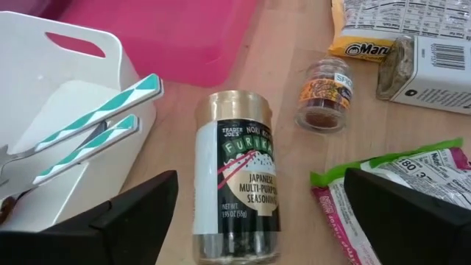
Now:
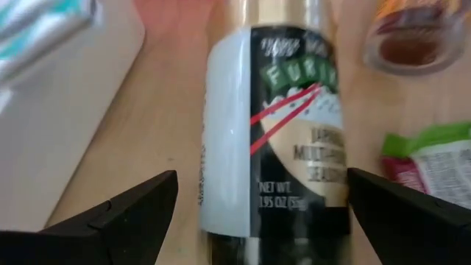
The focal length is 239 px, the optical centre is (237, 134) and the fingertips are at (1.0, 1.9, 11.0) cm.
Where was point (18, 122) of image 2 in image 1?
[88, 179]
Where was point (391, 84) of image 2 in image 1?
[317, 137]
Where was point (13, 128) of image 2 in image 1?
[86, 183]
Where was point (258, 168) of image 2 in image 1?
[221, 197]
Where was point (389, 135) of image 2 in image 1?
[311, 172]
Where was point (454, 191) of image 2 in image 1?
[347, 208]
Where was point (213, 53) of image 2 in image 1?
[199, 133]
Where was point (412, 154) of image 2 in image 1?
[328, 183]
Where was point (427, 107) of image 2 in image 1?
[341, 151]
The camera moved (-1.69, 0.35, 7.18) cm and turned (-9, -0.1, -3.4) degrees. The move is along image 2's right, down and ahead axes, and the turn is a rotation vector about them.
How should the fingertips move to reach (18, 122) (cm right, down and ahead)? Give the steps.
In image 1: (88, 179)
Lens distortion: small
With the camera's turn undone = (88, 179) rotated by (9, 0.1, 3.4) degrees = (89, 132)
Shift in x = 89 - 18 = 71 px
Pixels from centre = 89 - 237 = -148 px
Depth = (focal length * move right - pixels from centre * move ahead) / shift = (239 * (-1.69) - (-148) * 7.18) / 71 = (-403.91 - (-1062.64)) / 71 = 658.73 / 71 = 9.3 cm
Right of the camera = (x - centre x) * depth / focal length = (18 - 237) * 9.3 / 239 = -8.5 cm
Down from the camera = (y - centre y) * depth / focal length = (122 - 134) * 9.3 / 239 = -0.5 cm
From the fingertips = (right, down, depth) - fingertips = (-8.5, -0.5, 9.3) - (1.0, 1.9, 11.0) = (-9.5, -2.4, -1.7) cm
Between the fingers? no
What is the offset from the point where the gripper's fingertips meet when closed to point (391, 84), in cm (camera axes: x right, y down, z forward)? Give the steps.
In image 1: (317, 137)
Lens distortion: small
With the camera's turn undone = (317, 137) rotated by (9, 0.1, 3.4) degrees = (319, 104)
Shift in x = 319 - 391 = -72 px
Pixels from centre = 319 - 237 = 82 px
Depth = (focal length * move right - pixels from centre * move ahead) / shift = (239 * (-1.69) - 82 * 7.18) / (-72) = (-403.91 - 588.76) / (-72) = -992.67 / (-72) = 13.8 cm
Right of the camera ~ 9.0 cm
Down from the camera ~ -3.0 cm
From the fingertips = (right, down, depth) - fingertips = (9.0, -3.0, 13.8) - (1.0, 1.9, 11.0) = (8.0, -4.9, 2.8) cm
Between the fingers? no
